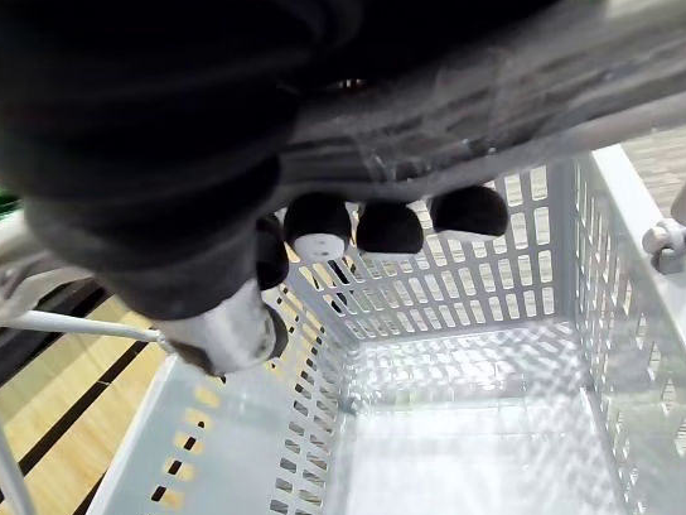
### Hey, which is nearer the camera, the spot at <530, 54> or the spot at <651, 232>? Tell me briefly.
Looks like the spot at <530, 54>.

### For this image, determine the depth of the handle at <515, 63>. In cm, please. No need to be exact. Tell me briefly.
Maybe 6 cm.

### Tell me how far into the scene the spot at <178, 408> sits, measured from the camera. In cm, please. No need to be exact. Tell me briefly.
22 cm.

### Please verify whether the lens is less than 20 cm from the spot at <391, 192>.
yes

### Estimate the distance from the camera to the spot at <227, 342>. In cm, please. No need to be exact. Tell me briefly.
Its depth is about 8 cm.

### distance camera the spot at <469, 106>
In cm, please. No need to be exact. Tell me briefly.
It's about 7 cm away.

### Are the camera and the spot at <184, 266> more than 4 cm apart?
yes

